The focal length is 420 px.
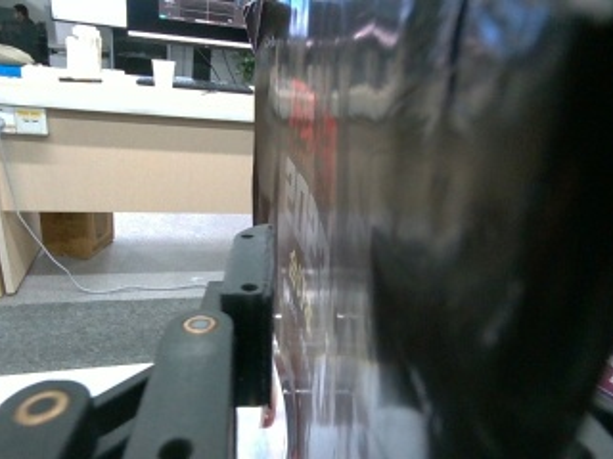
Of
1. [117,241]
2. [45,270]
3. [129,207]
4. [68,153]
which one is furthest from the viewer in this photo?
[117,241]

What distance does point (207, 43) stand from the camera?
166.0 centimetres

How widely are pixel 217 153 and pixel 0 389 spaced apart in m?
1.19

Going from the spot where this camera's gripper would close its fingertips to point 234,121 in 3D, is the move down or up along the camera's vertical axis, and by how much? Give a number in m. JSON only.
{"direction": "up", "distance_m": 0.376}

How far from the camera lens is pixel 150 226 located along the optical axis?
6.930 ft

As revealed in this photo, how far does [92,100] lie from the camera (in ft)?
4.01

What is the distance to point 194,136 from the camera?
1.38 meters

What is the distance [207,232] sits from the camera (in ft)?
7.11

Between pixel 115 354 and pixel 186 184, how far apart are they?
60.5 cm

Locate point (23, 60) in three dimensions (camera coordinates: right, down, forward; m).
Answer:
(-0.906, -0.544, 1.269)

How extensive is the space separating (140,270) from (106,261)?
162 millimetres

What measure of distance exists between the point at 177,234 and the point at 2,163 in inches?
36.85

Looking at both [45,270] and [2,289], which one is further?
[45,270]

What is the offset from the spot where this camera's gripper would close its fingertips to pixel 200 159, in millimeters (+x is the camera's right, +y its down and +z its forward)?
(-372, -250, 1308)

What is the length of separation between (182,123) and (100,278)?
2.366 feet

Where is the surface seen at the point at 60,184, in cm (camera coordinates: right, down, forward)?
(-80.8, -14.8, 131.0)

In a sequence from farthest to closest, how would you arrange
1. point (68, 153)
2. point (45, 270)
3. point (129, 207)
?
point (45, 270), point (129, 207), point (68, 153)

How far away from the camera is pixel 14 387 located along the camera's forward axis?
31.1cm

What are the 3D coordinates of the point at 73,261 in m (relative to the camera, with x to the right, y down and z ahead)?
(-0.972, 0.132, 1.672)

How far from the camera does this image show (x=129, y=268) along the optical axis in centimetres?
170.0

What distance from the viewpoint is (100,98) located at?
1.23 meters

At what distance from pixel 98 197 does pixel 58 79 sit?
0.40m

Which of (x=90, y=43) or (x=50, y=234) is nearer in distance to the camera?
(x=90, y=43)

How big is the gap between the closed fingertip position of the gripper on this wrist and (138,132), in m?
1.36

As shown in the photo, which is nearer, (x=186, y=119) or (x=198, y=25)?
(x=186, y=119)

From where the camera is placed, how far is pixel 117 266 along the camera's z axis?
1.69 m
